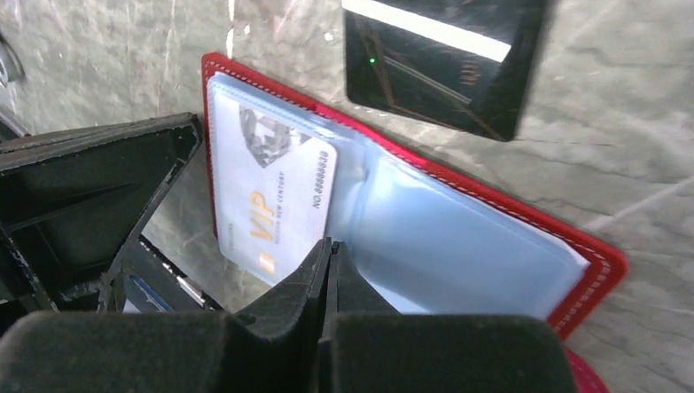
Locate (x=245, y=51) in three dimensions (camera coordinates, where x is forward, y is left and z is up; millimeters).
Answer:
(143, 38, 54)

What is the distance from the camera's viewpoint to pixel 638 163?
3.43 inches

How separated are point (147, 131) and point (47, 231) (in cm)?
5.9

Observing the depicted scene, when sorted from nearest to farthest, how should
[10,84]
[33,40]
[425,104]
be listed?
[425,104] < [33,40] < [10,84]

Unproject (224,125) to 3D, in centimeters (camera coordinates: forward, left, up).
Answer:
(15.1, 4.8, 2.8)

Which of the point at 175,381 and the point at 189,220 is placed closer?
the point at 175,381

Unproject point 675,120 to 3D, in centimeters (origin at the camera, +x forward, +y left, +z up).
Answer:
(8.0, -6.9, 1.6)

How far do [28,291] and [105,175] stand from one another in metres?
0.056

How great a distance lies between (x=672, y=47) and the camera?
7.5 cm

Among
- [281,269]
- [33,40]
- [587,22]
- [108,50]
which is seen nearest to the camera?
[587,22]

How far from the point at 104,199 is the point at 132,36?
0.080 meters

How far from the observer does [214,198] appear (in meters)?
0.181

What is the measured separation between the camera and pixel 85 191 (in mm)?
160

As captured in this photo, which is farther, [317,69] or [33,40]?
[33,40]

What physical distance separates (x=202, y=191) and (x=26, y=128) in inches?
10.34

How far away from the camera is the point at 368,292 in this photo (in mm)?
91

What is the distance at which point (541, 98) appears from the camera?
93 millimetres

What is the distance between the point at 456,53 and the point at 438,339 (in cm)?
8.5

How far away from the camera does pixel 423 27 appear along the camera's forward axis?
0.328 ft

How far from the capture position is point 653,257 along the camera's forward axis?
0.094 m

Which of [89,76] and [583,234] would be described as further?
[89,76]

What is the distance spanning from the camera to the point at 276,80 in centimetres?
14.1
